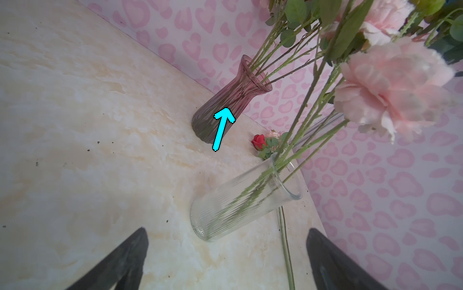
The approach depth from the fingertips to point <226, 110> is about 0.329 m.
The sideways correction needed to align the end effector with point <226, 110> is 0.006 m right.
